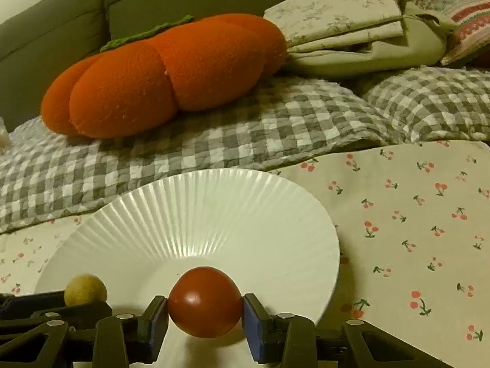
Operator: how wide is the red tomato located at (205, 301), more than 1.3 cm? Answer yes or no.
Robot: Yes
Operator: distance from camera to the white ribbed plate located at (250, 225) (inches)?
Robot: 9.2 in
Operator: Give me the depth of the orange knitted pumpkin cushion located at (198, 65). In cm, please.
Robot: 30.2 cm
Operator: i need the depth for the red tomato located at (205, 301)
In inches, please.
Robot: 5.2 in
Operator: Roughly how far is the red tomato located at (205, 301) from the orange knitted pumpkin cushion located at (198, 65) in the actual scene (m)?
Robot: 0.263 m
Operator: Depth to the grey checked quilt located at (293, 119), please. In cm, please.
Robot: 32.4 cm
